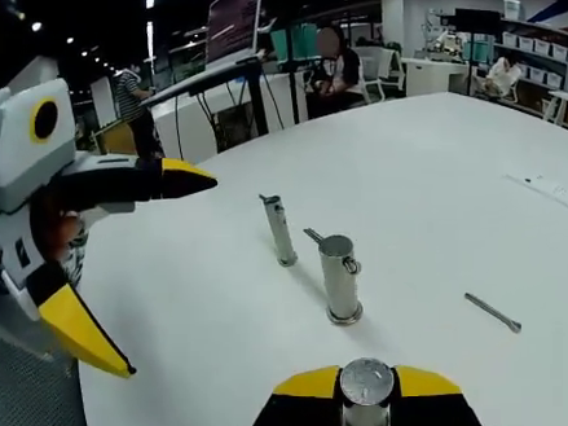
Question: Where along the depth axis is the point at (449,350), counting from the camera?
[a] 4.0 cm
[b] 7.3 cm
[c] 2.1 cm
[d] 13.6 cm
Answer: [d] 13.6 cm

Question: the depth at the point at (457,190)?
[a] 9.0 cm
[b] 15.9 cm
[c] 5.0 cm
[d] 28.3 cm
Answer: [d] 28.3 cm

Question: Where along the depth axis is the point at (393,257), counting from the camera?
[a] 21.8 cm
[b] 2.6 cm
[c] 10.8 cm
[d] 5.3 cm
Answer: [a] 21.8 cm

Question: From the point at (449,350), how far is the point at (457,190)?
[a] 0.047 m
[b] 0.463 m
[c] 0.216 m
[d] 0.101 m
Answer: [c] 0.216 m

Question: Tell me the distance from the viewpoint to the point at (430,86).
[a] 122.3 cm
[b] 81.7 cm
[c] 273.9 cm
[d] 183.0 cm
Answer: [c] 273.9 cm

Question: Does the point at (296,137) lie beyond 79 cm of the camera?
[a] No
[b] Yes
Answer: [a] No

